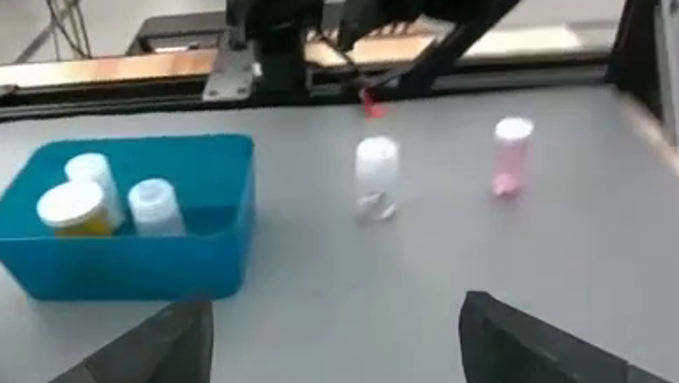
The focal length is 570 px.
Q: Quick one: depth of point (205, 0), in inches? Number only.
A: 129.6
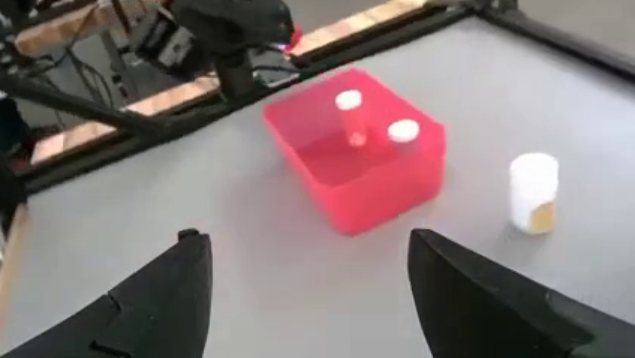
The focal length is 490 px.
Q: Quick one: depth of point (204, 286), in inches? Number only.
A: 3.7
